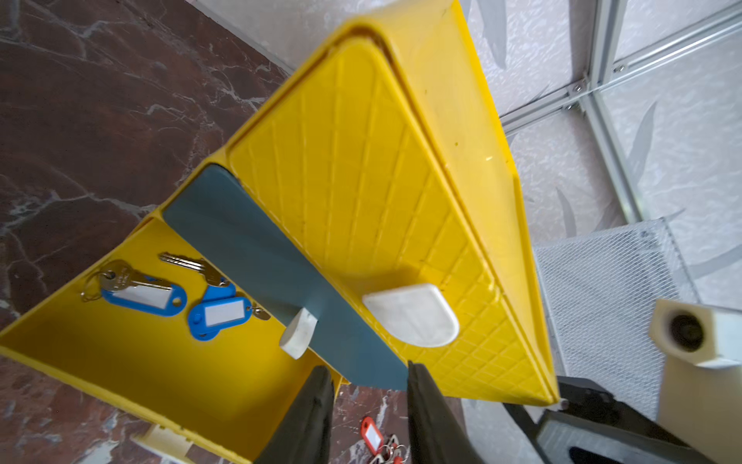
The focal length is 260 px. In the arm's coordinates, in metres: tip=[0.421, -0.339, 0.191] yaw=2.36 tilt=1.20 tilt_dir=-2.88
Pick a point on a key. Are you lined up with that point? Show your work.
Key: at (176, 260)
Going straight down, the gripper lands at: (182, 375)
Error right in the image ~ -0.027 m
Error up in the image ~ 0.076 m
Image right, in the arm's axes = (cos(yaw), sin(yaw)) = (cos(2.36), sin(2.36)) = (-0.710, 0.704)
Image up, in the arm's axes = (-sin(yaw), cos(yaw)) = (-0.704, -0.710)
Move = error right * image right + error up * image up = -0.027 * (-0.710, 0.704) + 0.076 * (-0.704, -0.710) = (-0.034, -0.073) m
New position = tip + move = (0.421, -0.339) + (-0.034, -0.073) = (0.387, -0.412) m
Length of the move = sqrt((-0.034)**2 + (-0.073)**2) = 0.081 m
Lined up (within 0.02 m)? 0.081 >= 0.02, so no
